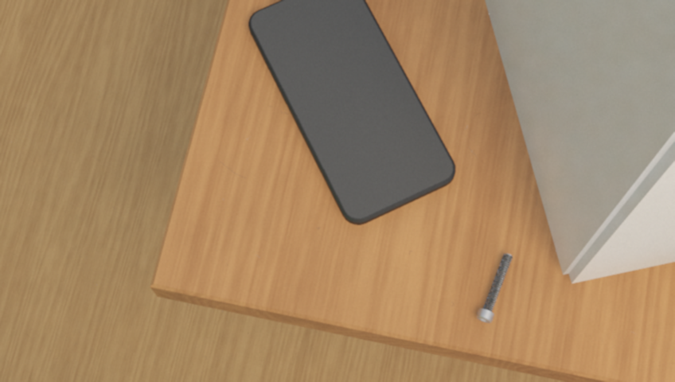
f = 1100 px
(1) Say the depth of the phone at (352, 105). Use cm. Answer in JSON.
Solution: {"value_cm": 65.9}
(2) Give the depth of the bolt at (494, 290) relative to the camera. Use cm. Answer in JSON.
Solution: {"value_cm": 62.4}
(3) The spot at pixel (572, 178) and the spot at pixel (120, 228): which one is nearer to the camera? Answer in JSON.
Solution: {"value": "spot at pixel (572, 178)"}
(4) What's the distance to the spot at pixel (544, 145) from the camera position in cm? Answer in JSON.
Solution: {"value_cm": 61.5}
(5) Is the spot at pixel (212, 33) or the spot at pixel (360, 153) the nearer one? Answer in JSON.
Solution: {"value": "spot at pixel (360, 153)"}
